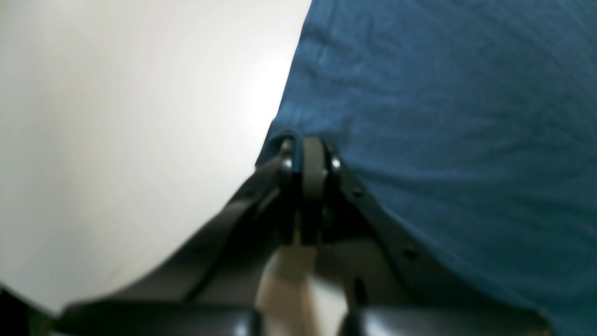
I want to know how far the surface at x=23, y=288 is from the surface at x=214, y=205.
approximately 118 millimeters
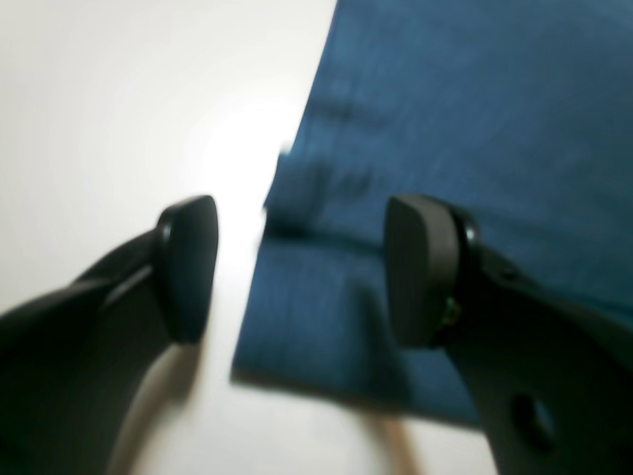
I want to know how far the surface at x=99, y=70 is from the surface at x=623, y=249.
approximately 277 millimeters
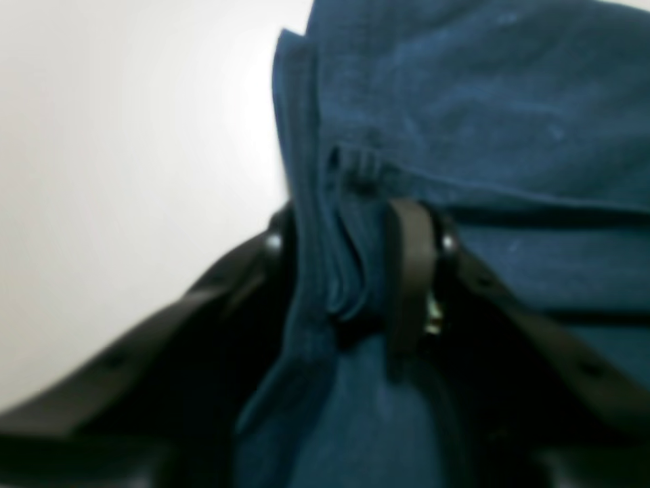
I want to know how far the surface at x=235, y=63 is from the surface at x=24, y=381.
approximately 130 millimeters
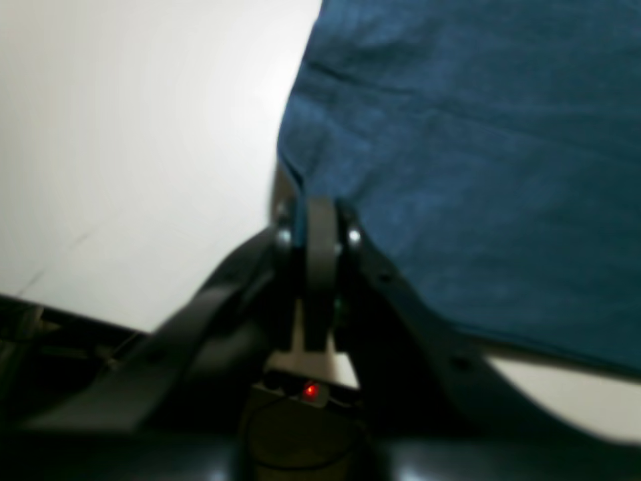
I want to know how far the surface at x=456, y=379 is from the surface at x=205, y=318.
approximately 46 millimeters
